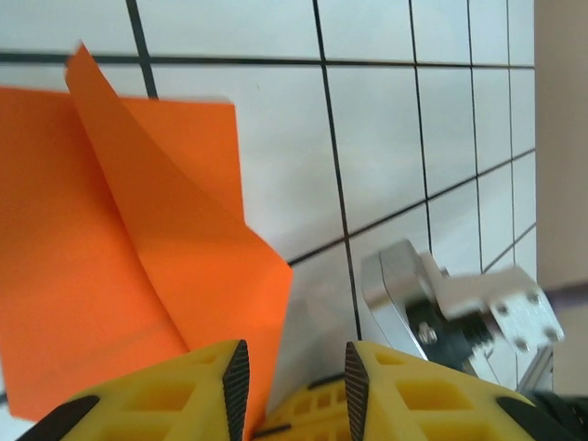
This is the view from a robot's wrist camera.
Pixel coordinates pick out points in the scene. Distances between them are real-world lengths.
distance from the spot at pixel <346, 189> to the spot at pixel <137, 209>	0.125 m
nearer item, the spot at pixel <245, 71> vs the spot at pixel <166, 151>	the spot at pixel <166, 151>
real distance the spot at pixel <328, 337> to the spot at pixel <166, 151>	0.139 m
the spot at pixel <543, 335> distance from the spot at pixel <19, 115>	0.180 m
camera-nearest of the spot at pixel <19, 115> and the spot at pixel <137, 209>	the spot at pixel <19, 115>
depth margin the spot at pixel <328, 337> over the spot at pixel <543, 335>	0.097 m
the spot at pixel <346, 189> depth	0.220 m
